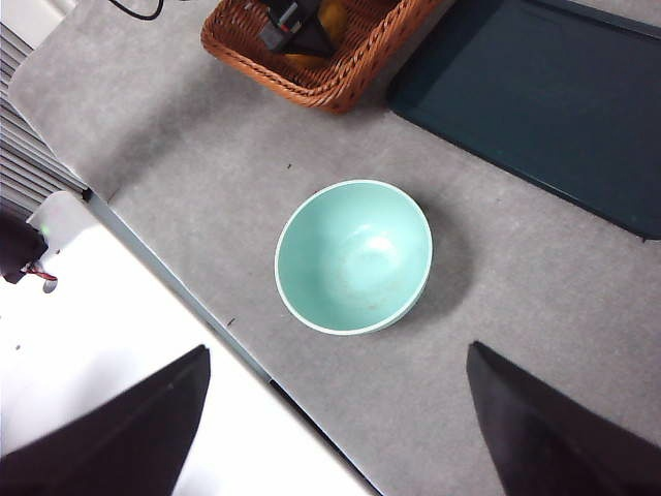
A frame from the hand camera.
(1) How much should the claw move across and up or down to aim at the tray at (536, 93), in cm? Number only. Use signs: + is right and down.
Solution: 16.5, -5.0
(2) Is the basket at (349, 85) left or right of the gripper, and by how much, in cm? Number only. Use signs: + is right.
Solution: 0.9
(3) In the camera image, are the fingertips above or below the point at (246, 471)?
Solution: above
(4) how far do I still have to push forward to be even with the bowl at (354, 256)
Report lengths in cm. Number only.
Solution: 25.8
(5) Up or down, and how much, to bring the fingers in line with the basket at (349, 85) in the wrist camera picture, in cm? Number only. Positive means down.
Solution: -5.7
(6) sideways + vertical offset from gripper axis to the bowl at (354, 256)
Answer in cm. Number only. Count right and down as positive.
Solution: 1.3, 7.8
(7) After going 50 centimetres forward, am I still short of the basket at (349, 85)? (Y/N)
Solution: N
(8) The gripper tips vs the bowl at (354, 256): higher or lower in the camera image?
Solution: lower
